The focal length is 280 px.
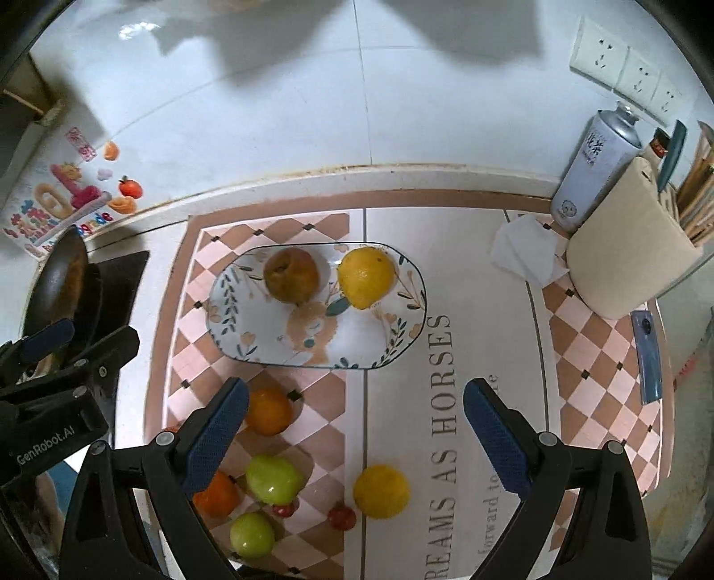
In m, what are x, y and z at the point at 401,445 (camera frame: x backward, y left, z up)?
(-0.273, -0.051, -0.156)

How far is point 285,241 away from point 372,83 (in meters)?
0.254

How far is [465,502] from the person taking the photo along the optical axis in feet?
0.770

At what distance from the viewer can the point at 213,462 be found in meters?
0.072

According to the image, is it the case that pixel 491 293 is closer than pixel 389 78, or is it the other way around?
pixel 389 78

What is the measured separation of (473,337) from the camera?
31.0 cm

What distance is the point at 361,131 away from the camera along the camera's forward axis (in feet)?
1.051

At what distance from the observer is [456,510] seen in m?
0.232

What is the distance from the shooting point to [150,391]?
32.1cm

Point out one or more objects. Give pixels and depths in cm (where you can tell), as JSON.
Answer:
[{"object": "yellow lemon", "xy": [366, 278], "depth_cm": 29.1}, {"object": "brown fruit", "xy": [291, 275], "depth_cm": 29.6}, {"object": "spray can", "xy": [596, 172]}, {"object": "oval floral plate", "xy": [250, 339], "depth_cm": 32.8}, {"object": "paper roll", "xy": [634, 250]}, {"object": "tissue", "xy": [525, 250], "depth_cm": 33.3}]

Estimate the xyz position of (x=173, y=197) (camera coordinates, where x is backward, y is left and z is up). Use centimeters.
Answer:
(-40.5, 33.8, 19.7)

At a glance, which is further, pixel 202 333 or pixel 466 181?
pixel 466 181

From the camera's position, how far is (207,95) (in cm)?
23.7

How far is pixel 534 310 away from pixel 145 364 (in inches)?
22.92

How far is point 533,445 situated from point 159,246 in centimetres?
59.4

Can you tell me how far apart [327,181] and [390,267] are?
0.639ft

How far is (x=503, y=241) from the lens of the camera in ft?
1.124

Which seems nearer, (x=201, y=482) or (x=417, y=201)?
(x=201, y=482)
